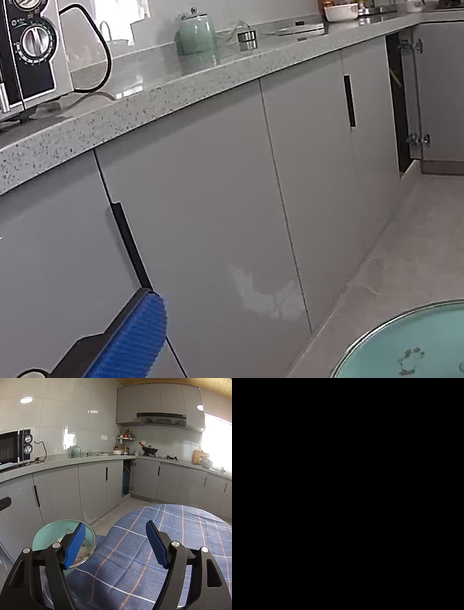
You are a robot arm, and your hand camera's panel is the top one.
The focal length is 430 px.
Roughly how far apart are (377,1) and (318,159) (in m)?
1.698

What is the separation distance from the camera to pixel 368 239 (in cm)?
137.1

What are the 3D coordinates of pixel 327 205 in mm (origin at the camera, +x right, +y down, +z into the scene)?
(247, 42, 1095)

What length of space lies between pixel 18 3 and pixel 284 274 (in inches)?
29.86

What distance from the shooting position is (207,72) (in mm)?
669

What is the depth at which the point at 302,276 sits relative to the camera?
102.2cm

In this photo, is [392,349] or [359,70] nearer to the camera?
[392,349]

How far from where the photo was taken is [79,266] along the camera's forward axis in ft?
1.764

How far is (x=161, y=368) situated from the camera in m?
0.657

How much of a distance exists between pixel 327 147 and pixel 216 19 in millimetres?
778

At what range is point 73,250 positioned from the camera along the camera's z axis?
532mm

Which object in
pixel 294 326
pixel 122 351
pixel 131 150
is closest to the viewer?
pixel 122 351

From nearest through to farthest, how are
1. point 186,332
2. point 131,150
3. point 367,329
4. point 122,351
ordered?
1. point 122,351
2. point 131,150
3. point 186,332
4. point 367,329

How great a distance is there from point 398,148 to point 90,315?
167.2cm

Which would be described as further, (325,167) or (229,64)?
(325,167)

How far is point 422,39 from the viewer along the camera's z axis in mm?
1682

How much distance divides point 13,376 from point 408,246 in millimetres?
1351

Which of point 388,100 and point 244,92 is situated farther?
point 388,100

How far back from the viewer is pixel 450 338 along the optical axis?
0.345 m

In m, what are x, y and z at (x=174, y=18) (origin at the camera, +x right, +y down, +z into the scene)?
(-0.220, -0.576, 1.389)

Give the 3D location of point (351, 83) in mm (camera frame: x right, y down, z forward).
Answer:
(338, -304, 1168)

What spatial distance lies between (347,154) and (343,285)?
39.4cm

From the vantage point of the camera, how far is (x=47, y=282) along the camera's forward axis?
501 mm
